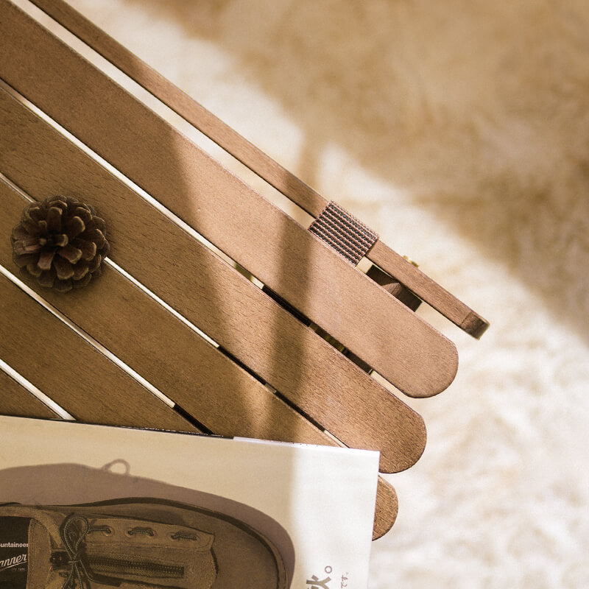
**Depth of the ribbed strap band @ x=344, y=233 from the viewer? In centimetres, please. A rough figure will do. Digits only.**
49

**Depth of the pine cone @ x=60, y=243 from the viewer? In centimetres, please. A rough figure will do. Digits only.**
45

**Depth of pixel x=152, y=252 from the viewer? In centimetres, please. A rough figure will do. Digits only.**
48

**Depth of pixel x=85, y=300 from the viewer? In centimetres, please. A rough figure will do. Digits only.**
47

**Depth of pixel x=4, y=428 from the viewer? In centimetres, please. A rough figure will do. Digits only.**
46

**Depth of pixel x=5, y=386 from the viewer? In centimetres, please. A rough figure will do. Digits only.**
47

